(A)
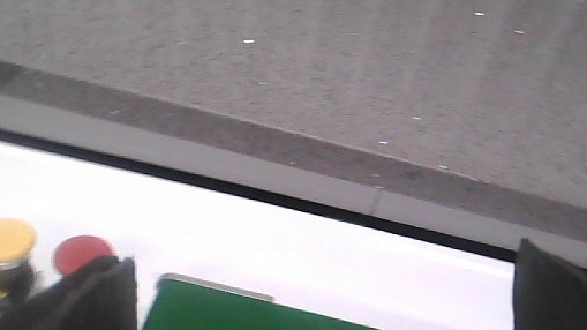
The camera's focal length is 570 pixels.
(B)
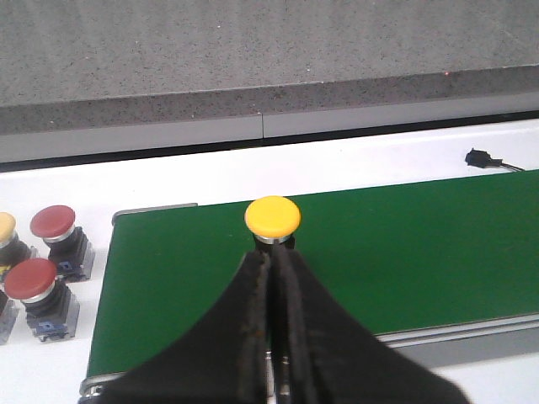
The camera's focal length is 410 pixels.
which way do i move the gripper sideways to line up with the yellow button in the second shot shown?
Left.

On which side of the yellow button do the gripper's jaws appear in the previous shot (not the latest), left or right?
Right.

